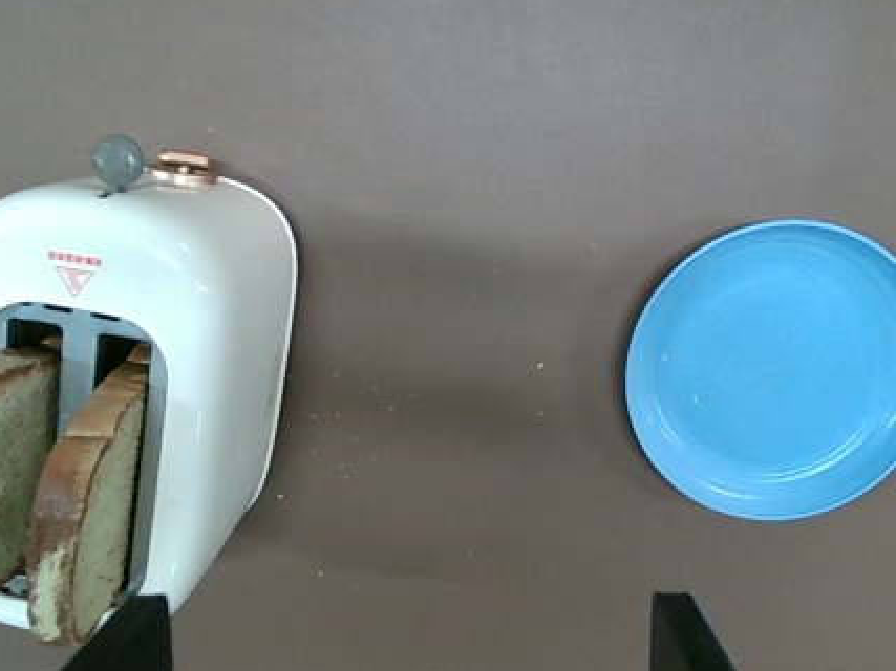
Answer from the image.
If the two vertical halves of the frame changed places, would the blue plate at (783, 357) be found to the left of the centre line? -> yes
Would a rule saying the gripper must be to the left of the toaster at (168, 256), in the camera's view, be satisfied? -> no
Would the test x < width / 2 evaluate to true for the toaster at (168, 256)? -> yes
